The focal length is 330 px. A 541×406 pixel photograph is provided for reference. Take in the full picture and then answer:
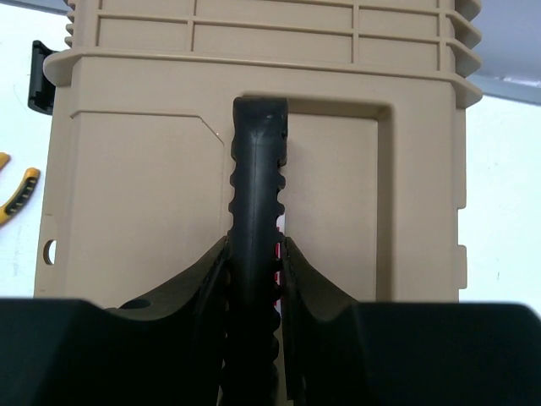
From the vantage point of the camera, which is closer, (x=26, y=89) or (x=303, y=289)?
(x=303, y=289)

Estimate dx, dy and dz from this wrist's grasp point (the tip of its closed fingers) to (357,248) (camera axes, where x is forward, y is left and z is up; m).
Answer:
(0.039, -0.056, -0.006)

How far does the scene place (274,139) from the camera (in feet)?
0.46

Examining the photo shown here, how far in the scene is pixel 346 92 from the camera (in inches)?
7.27

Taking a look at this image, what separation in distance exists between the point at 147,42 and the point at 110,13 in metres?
0.02

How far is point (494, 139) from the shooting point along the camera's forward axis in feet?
1.30

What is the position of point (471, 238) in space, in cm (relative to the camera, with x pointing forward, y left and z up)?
(38.6, -23.6, -3.6)

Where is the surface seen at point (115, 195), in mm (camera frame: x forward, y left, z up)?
(169, 80, 6)

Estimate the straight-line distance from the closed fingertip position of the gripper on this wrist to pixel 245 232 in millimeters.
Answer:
18

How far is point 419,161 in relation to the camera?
18.7cm

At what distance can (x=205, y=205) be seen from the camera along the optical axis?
16.9 cm

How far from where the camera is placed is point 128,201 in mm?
169

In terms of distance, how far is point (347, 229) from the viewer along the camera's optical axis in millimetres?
190

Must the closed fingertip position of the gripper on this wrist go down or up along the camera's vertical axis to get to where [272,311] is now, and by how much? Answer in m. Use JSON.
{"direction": "down", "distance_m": 0.023}

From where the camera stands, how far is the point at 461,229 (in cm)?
38.7

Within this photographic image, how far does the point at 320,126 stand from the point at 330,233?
0.209ft

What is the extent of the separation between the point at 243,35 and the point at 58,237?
0.480 feet

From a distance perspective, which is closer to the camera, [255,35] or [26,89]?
[255,35]

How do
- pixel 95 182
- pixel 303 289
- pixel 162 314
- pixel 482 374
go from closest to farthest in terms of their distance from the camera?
pixel 482 374, pixel 162 314, pixel 303 289, pixel 95 182

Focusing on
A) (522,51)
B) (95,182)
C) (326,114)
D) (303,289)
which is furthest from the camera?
(522,51)

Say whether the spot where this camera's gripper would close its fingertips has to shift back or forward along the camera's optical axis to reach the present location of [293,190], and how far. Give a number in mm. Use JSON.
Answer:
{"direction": "forward", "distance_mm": 39}

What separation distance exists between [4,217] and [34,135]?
0.10m

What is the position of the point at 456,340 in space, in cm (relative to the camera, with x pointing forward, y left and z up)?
(3.2, -1.8, -1.3)

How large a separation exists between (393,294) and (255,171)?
4.01 inches

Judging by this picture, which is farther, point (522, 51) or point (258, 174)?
point (522, 51)

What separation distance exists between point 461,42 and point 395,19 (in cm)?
5.0

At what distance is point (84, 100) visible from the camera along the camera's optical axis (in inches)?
6.70
